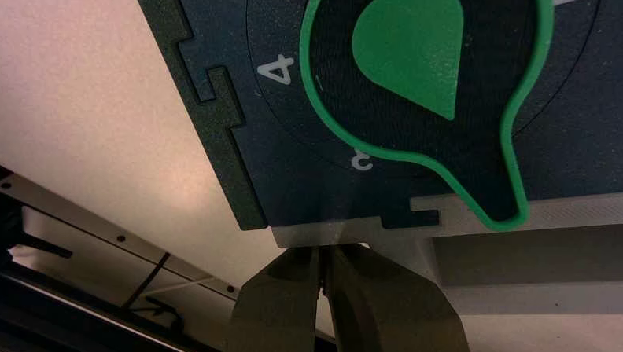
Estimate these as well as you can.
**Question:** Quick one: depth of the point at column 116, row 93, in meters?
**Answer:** 0.205 meters

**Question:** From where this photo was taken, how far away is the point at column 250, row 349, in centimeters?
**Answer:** 6.8 centimeters

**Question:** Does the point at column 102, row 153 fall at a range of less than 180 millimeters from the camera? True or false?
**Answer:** false

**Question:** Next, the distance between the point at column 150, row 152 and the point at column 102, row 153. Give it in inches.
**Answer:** 1.6 inches

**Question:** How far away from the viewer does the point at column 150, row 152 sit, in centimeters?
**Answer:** 22.4 centimeters

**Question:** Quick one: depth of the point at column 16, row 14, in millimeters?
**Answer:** 188 millimeters

